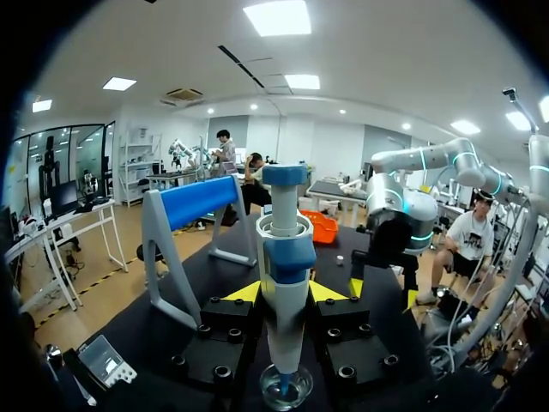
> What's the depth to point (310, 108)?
4145 millimeters
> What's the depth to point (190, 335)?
267 millimeters
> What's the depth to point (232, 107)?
4369 millimeters
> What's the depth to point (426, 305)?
1220 millimeters
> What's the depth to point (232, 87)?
3070 millimeters
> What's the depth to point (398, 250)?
285 millimeters
